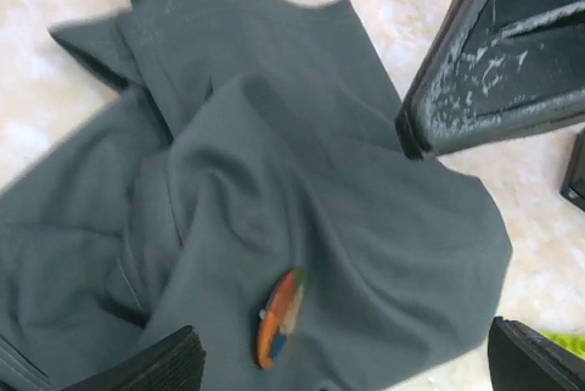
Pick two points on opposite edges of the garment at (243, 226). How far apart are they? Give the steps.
Actual span ≈ 23.7 cm
Edges: (2, 192), (506, 263)
Span in the image = √((506 - 2)² + (263 - 192)²) = 509 px
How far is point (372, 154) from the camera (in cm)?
27.3
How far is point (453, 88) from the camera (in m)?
0.128
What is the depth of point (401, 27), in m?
0.378
